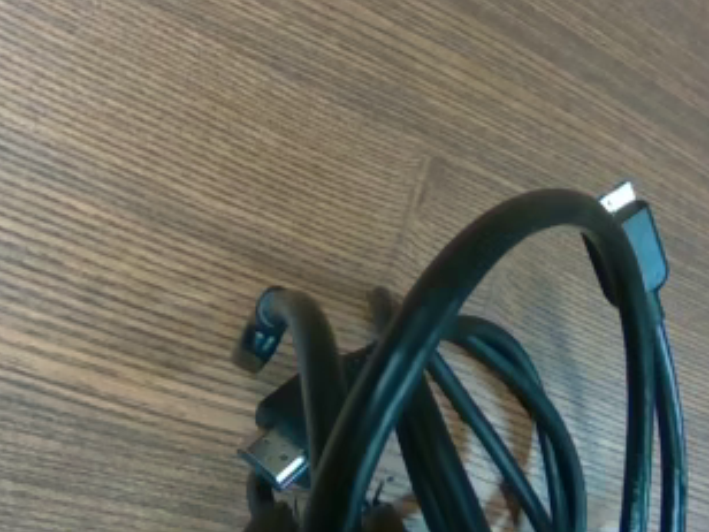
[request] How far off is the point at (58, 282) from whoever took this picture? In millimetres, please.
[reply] The camera is 176mm from the point at (58, 282).
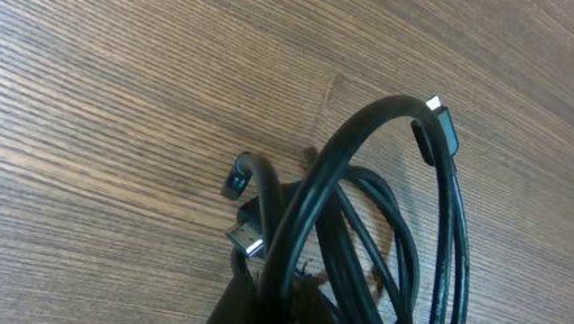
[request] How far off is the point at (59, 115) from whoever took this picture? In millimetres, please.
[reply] The camera is 164mm from the point at (59, 115).
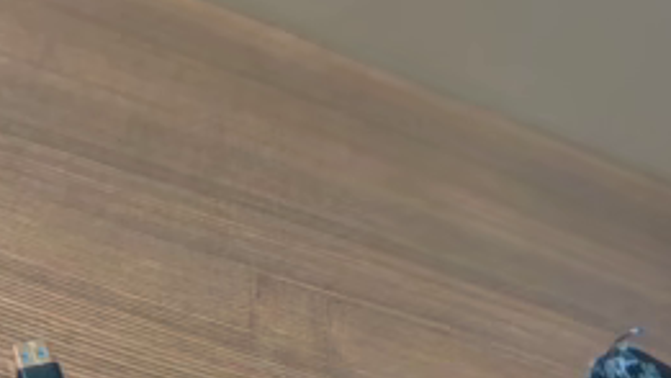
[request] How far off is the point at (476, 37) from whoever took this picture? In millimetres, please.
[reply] The camera is 655mm from the point at (476, 37).
